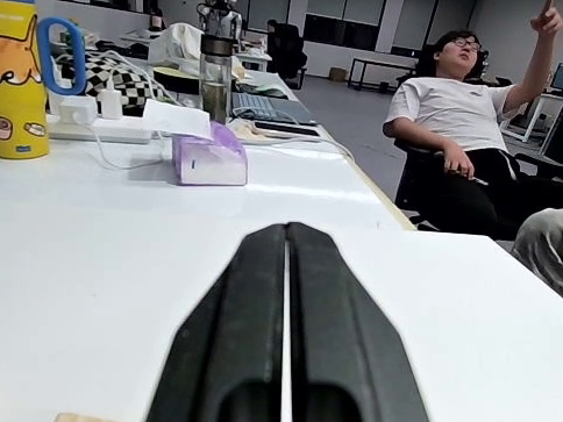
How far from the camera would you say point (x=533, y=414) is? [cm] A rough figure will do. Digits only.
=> 22
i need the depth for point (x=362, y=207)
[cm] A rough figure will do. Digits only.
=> 50
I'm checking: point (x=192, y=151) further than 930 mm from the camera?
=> nope
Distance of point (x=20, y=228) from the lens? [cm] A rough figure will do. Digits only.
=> 33
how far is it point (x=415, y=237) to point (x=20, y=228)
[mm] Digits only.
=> 421
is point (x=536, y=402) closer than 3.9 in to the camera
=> nope
